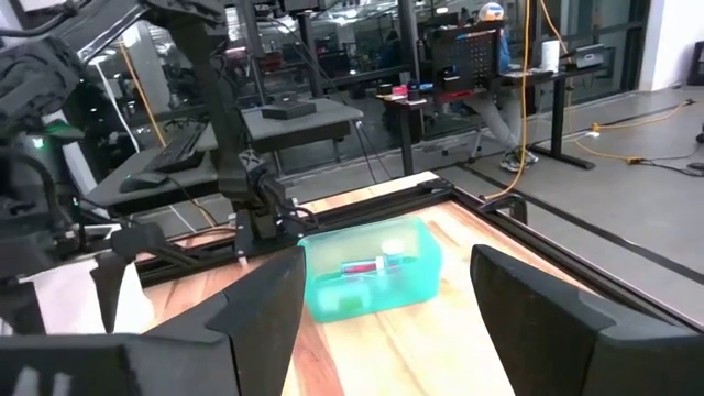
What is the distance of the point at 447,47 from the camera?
7.115 ft

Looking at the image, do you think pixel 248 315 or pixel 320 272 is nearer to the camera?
pixel 248 315

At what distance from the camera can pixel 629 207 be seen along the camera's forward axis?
2154mm

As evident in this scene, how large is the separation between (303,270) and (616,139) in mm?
3992

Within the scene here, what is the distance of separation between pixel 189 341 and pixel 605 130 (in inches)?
169.65

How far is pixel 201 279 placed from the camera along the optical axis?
1.884 feet

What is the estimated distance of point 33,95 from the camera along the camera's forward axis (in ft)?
0.988

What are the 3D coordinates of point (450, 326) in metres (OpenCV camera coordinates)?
(0.104, 0.146, 0.404)

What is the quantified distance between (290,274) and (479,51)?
2500mm

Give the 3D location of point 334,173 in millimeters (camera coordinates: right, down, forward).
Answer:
(-237, -242, 3463)

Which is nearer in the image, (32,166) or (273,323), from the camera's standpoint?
(273,323)

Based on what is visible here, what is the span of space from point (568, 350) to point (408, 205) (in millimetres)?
631

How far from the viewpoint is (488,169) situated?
3077mm

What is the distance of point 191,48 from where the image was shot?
19.82 inches

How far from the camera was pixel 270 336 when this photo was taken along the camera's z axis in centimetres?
7.5

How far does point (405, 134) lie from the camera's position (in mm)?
2702

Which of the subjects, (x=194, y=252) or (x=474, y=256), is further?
(x=194, y=252)

